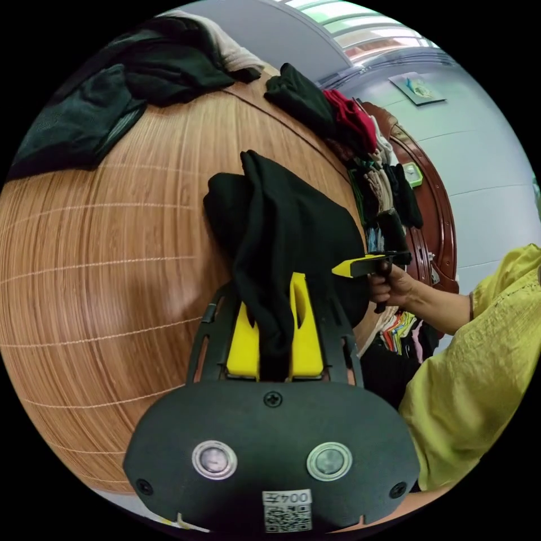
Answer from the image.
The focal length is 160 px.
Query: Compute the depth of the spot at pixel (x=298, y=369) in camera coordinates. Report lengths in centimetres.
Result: The spot at pixel (x=298, y=369) sits about 6.1 cm away.
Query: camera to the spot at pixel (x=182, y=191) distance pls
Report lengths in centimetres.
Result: 15.4 cm from the camera.
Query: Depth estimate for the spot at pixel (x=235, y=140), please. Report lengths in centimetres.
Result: About 21.4 cm from the camera.
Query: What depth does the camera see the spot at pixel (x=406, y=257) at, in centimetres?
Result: The depth is 23.6 cm.
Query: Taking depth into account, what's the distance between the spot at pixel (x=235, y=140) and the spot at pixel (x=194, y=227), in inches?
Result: The distance is about 7.5 in.
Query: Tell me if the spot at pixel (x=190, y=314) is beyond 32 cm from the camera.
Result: no
